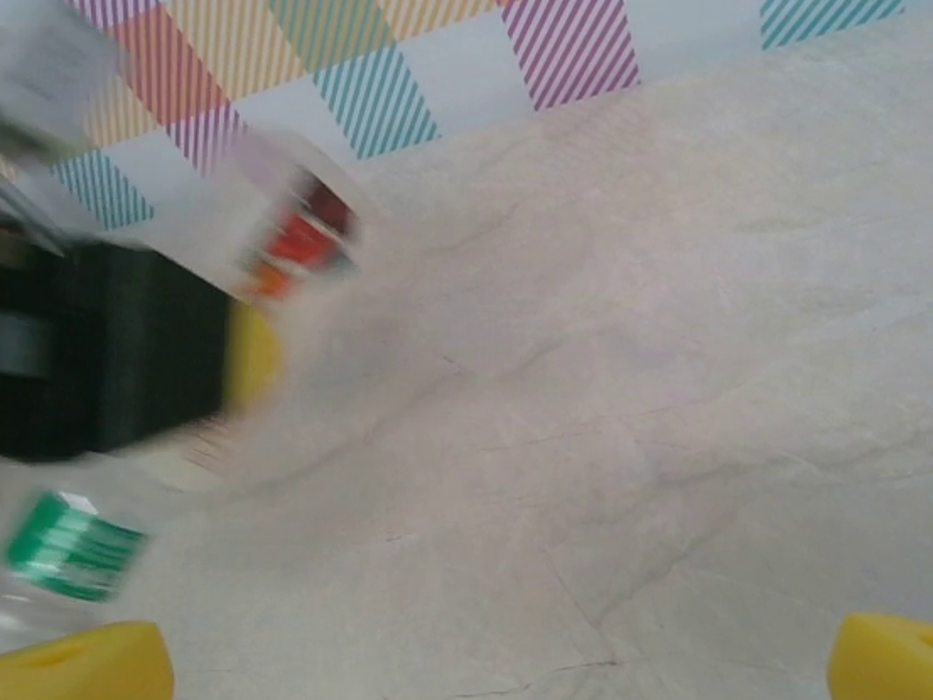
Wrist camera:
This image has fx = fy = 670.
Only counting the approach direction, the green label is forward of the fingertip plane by 10.5 cm.
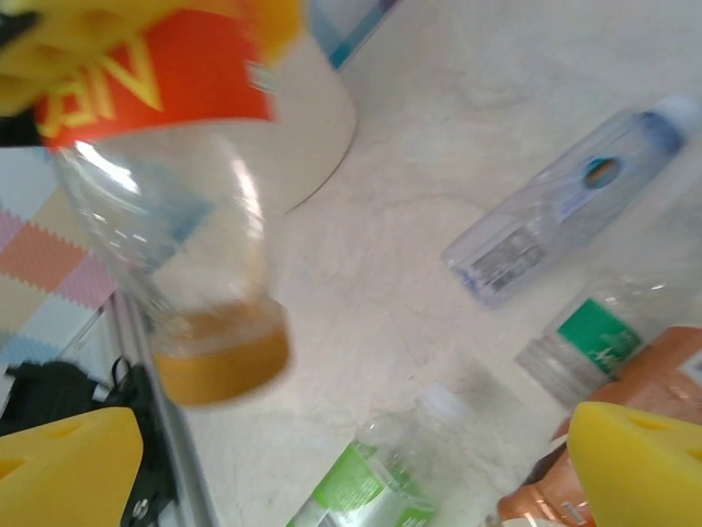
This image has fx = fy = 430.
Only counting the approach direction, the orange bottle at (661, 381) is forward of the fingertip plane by 7.9 cm.
